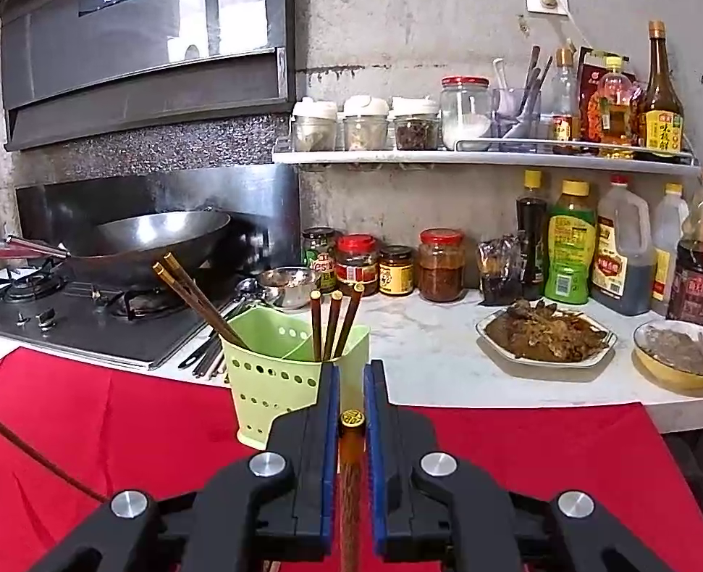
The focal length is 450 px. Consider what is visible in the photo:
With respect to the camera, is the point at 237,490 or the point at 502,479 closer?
the point at 237,490

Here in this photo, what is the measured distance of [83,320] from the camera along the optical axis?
76.4 cm

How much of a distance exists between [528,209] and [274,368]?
611 mm

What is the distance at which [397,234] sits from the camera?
915 millimetres

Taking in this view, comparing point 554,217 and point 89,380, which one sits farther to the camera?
point 554,217

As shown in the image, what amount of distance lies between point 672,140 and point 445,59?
0.46 m

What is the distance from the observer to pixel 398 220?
2.970ft

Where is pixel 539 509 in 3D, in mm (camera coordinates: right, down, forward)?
(35, 42, 70)

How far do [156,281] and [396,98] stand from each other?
0.54 metres

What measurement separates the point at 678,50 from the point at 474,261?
667 millimetres

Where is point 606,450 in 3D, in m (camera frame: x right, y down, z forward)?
(0.280, 0.184, 0.412)

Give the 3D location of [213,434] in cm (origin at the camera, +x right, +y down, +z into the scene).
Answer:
(-15.9, 17.3, 48.2)

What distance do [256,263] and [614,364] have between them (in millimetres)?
753

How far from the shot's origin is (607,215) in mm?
757

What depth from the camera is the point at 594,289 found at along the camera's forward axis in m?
0.81

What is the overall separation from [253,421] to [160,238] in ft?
2.05

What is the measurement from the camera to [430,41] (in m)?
0.77

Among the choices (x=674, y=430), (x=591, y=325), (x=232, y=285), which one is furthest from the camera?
(x=232, y=285)

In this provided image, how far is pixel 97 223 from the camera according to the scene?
1046 millimetres

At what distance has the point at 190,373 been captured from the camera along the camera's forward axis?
0.61 m

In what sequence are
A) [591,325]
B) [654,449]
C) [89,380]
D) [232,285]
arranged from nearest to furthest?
[654,449], [89,380], [591,325], [232,285]

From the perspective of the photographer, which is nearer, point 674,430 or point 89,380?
point 674,430

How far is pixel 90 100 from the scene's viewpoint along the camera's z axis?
2.949 feet
